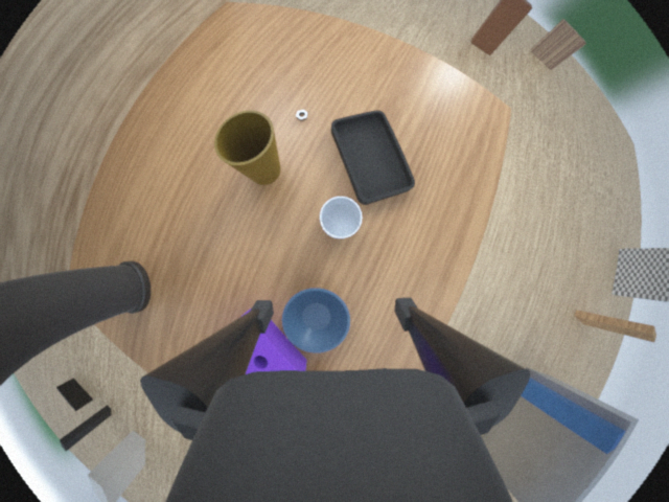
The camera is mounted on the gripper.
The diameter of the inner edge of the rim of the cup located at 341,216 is 2.0 inches.
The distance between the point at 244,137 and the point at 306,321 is 10.3 inches.
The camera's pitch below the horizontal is 87 deg.
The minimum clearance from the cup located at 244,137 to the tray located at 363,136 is 3.4 inches.
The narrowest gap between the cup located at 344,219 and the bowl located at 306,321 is 2.6 inches.
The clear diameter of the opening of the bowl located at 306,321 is 3.3 inches.
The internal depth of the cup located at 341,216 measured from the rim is 1.3 inches.
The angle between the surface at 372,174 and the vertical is 90 deg.
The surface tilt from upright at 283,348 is 1 deg.
